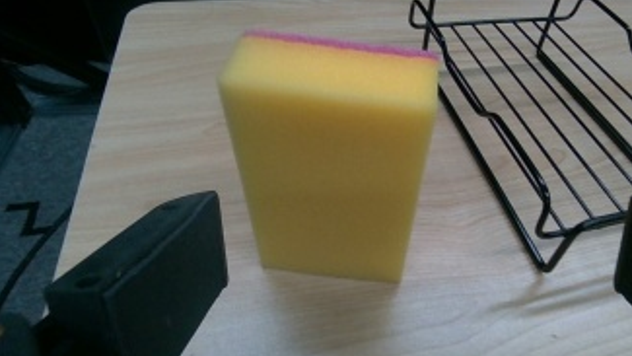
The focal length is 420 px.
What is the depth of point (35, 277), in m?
0.861
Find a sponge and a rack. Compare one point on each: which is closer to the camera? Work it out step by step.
Sponge: pixel (329, 102), depth ≈ 13.1 cm
Rack: pixel (576, 148), depth ≈ 28.7 cm
Depths: 13.1 < 28.7
Closer to the camera: sponge
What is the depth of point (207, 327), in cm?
18.7
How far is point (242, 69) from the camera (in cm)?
13.3
